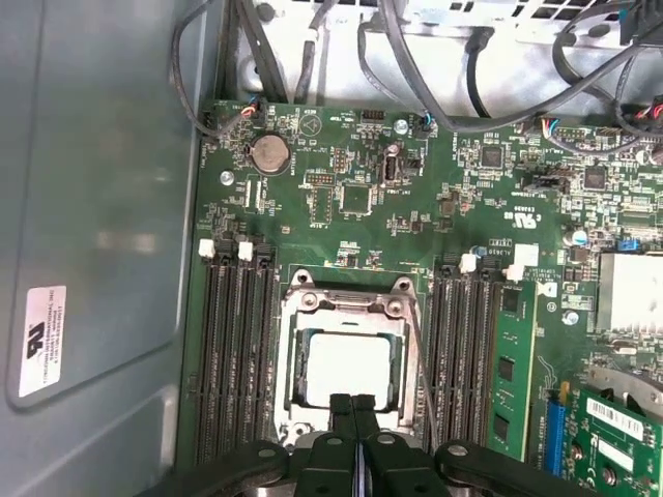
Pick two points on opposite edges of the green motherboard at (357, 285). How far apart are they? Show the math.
Actual size ≈ 22.7 cm
Edges: (189, 285), (599, 285)
Size in the image = 599 − 189 = 410 px
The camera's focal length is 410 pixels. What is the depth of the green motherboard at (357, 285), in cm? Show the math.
Depth = focal length × actual size / size in the image = 410 × 22.7 / 410 = 22.7 cm
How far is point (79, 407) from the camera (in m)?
0.138
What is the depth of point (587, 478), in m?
0.191
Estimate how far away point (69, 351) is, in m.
0.131
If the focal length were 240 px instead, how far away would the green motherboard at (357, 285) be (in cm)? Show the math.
Depth = focal length × actual size / size in the image = 240 × 22.7 / 410 = 13.3 cm
